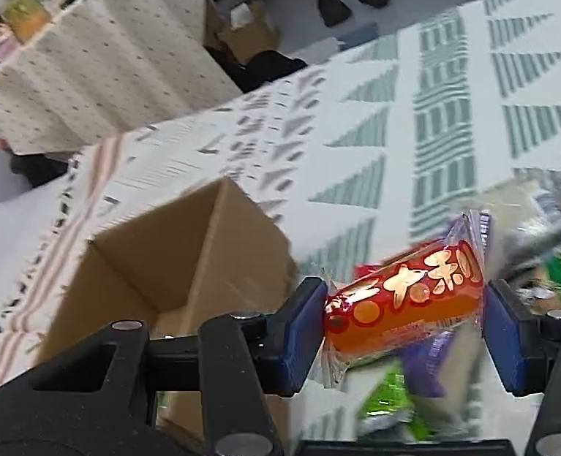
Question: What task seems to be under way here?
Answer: Picking up snacks, perhaps to box them

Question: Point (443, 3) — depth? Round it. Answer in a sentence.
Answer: It's 1.72m away.

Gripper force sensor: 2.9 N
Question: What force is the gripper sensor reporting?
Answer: The gripper force sensor reports 2.9 N.

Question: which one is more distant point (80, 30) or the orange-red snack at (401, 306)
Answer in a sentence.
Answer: Point (80, 30) is deeper.

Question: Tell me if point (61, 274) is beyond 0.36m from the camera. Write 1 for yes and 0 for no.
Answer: 1

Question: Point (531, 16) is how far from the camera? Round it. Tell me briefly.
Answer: Maybe 0.49m.

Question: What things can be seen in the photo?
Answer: Gripper, wrapped snacks, open cardboard box, patterned cloth

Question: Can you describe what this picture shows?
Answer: A gripper holds a red and orange wrapped snack above a patterned cloth, with an open cardboard box on the left and more packets lying behind and below the snack.

